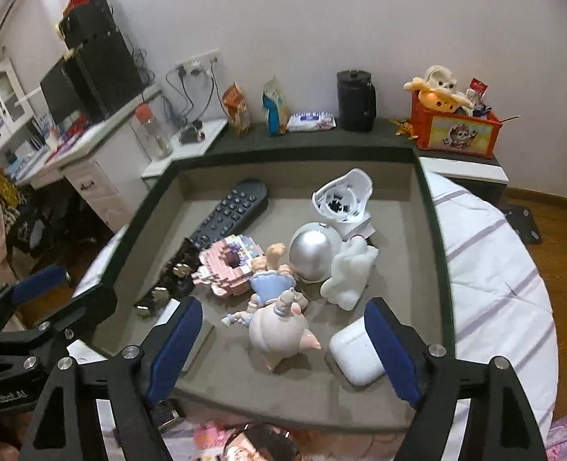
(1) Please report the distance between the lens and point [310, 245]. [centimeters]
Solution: The z-distance from the camera to point [310, 245] is 18.3 cm.
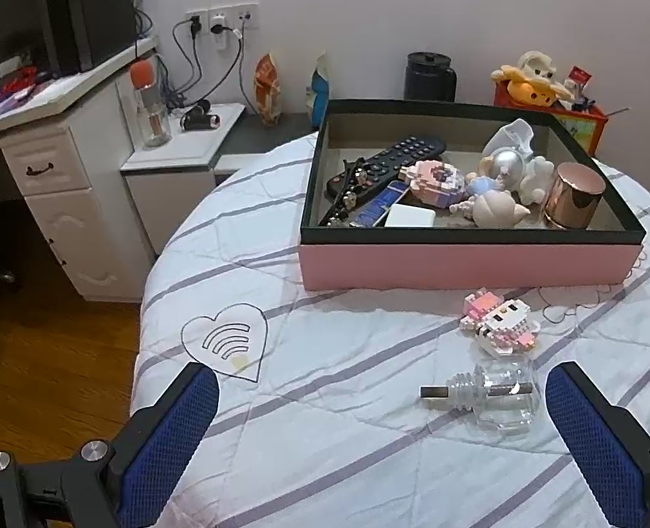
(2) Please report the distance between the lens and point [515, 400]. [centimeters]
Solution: The z-distance from the camera to point [515, 400] is 22.0 cm.
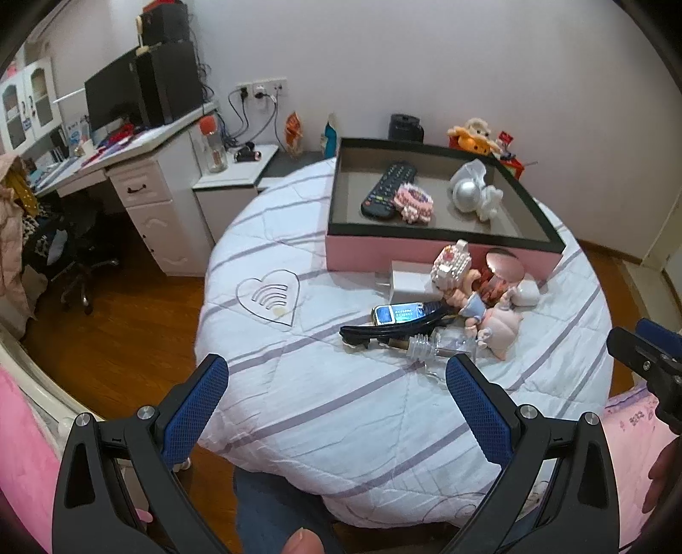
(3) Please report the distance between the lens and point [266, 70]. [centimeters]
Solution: The z-distance from the camera to point [266, 70] is 88.0 cm.
